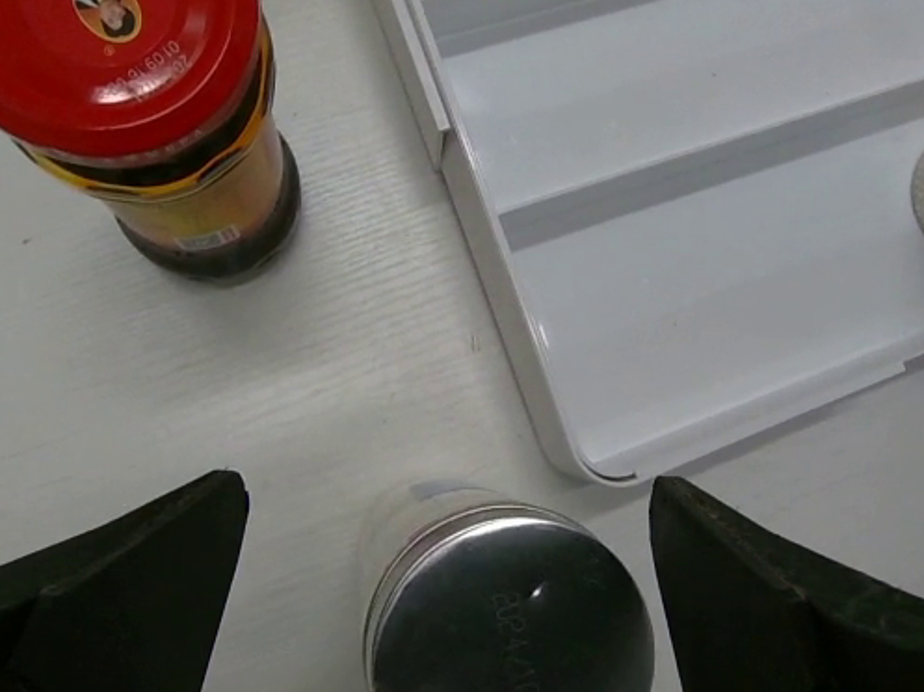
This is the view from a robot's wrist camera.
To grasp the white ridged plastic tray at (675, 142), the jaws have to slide right.
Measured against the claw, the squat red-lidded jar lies left.
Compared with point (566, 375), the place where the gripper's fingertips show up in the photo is lower.
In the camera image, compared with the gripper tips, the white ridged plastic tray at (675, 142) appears higher.
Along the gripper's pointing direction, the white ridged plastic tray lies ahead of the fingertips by 19.8 centimeters.
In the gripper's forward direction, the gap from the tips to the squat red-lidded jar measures 6.6 centimeters.
